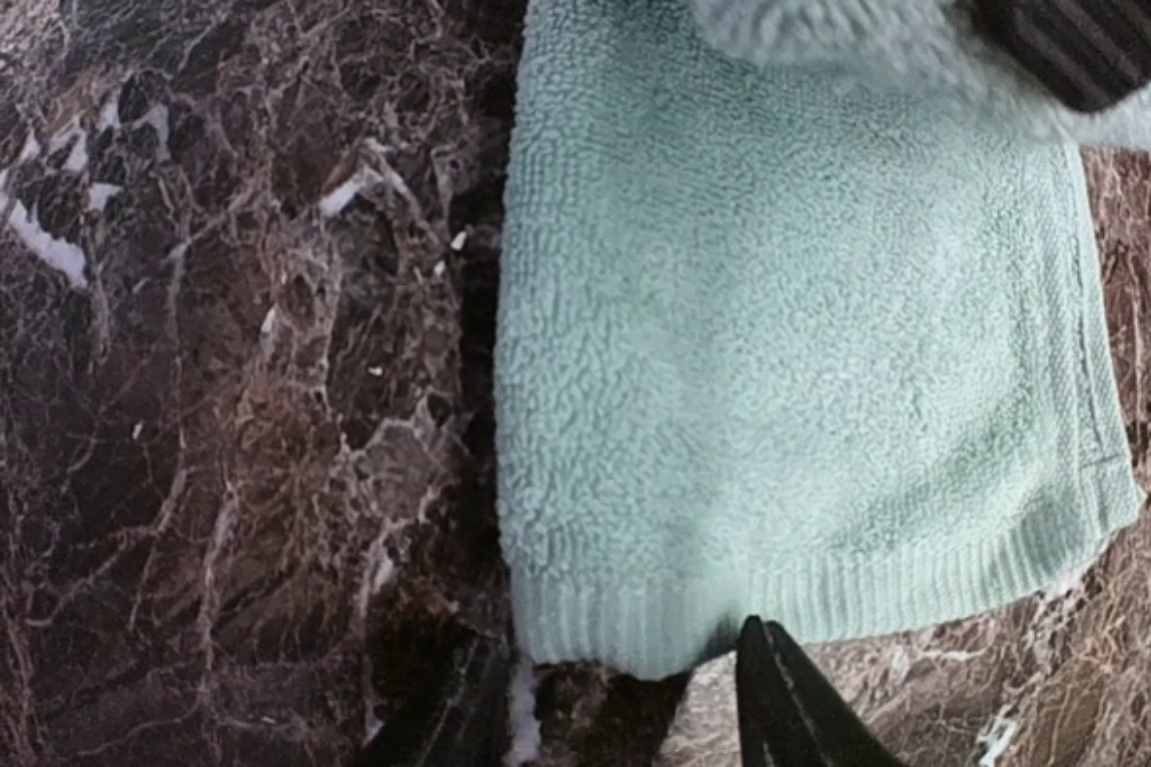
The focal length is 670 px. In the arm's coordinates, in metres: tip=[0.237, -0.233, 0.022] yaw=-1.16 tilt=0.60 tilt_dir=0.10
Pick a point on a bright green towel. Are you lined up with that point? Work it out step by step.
Bright green towel: at (808, 397)
Spot straight below the gripper: (620, 656)
Offset right in the image ≈ 0.033 m
Offset up in the image ≈ 0.039 m
Image right, in the arm's axes = (cos(yaw), sin(yaw)) = (cos(-1.16), sin(-1.16)) = (0.399, -0.917)
Image up, in the arm's axes = (-sin(yaw), cos(yaw)) = (0.917, 0.399)
Move = offset right * image right + offset up * image up = 0.033 * (0.399, -0.917) + 0.039 * (0.917, 0.399) = (0.049, -0.015) m
Target = tip + move = (0.237, -0.233) + (0.049, -0.015) = (0.286, -0.248) m
Length of the move = sqrt(0.049^2 + (-0.015)^2) = 0.051 m
Lined up (within 0.02 m)? 0.051 >= 0.02, so no
